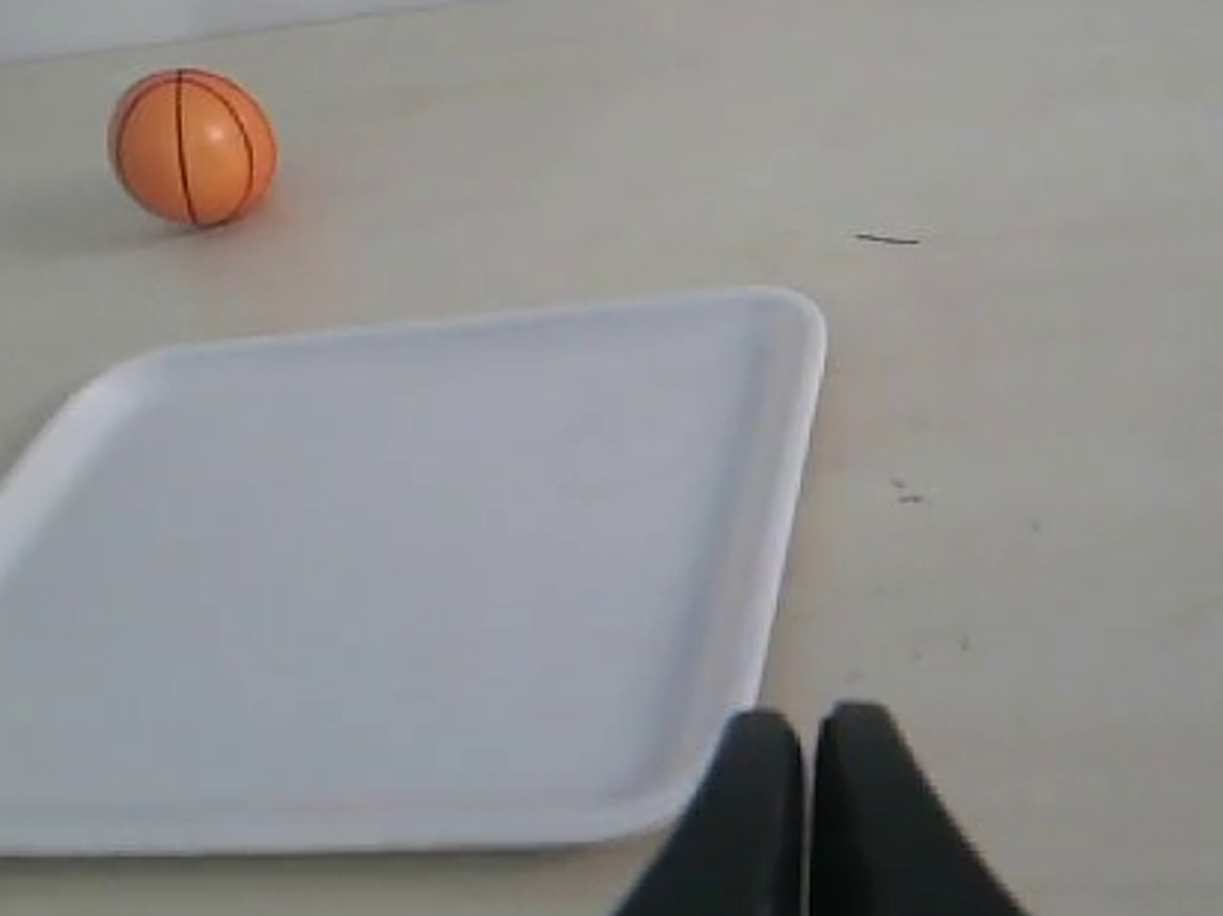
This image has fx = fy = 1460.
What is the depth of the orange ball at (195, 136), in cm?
54.8
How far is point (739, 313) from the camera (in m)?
0.45
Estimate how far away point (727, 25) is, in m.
0.62
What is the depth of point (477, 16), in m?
0.70
